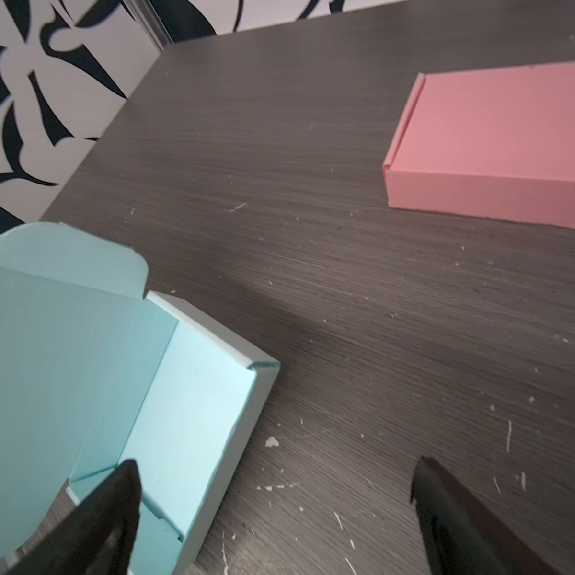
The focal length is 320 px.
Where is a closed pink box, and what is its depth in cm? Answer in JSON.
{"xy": [526, 138], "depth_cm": 21.7}
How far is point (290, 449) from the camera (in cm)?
23.7
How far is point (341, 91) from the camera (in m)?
0.394
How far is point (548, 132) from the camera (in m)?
0.212
